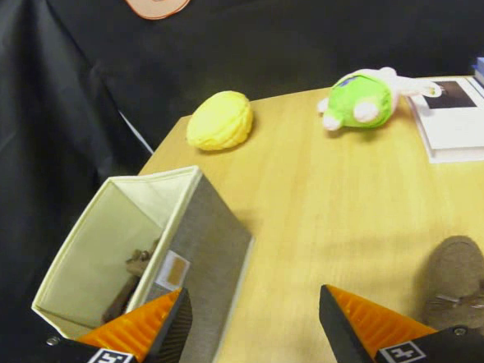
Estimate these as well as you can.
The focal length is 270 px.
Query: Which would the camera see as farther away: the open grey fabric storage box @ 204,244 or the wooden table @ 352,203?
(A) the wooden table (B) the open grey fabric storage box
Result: A
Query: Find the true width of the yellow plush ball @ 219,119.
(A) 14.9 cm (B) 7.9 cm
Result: A
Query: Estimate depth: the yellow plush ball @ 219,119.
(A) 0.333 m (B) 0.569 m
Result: B
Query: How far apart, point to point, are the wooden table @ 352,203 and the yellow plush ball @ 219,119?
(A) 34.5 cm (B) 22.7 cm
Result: A
